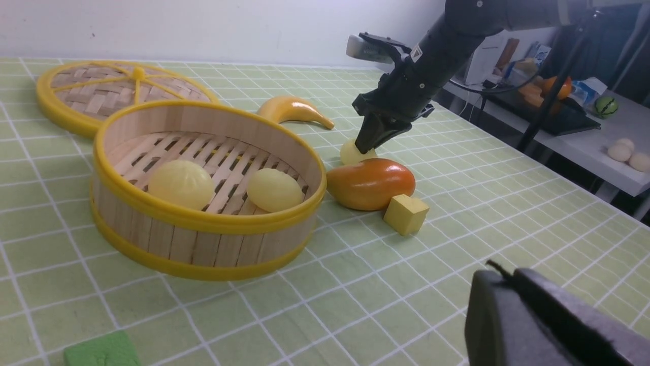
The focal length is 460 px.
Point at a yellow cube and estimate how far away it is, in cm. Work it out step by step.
Pixel: (404, 215)
Endpoints: (388, 207), (423, 223)
Span in pixels = √((423 - 388)² + (223 - 207)²) = 38 px
Actual span ≈ 4.7 cm
Depth = focal length · actual span / span in pixels = 460 · 4.7 / 38 = 56.9 cm
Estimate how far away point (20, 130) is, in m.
0.491
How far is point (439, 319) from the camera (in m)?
0.439
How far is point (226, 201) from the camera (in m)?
0.449
